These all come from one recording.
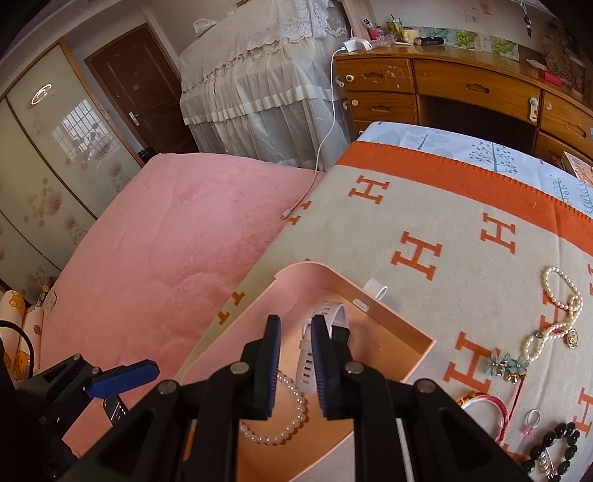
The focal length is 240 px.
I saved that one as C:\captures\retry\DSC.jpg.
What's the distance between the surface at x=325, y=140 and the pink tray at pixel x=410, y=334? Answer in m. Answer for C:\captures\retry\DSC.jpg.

1.131

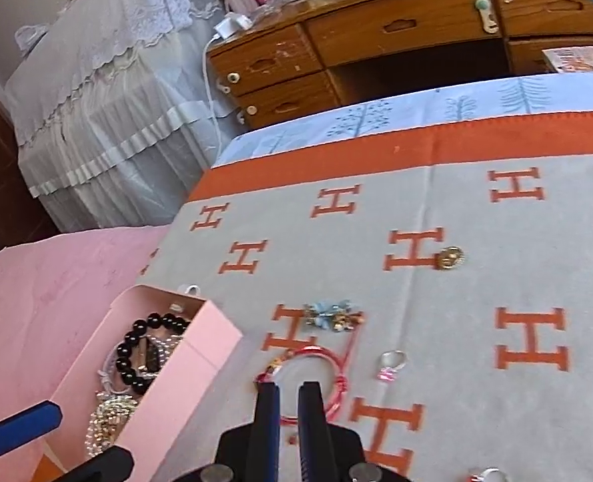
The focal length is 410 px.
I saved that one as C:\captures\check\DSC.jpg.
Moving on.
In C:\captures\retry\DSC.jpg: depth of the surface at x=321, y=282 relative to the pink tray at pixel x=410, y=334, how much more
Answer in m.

0.061

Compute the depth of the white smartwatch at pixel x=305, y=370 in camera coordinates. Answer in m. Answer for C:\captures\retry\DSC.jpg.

0.142

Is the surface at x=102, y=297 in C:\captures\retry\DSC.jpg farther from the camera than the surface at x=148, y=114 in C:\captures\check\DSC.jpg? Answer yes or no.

no

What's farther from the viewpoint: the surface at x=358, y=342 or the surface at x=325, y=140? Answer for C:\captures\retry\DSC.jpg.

surface at x=325, y=140

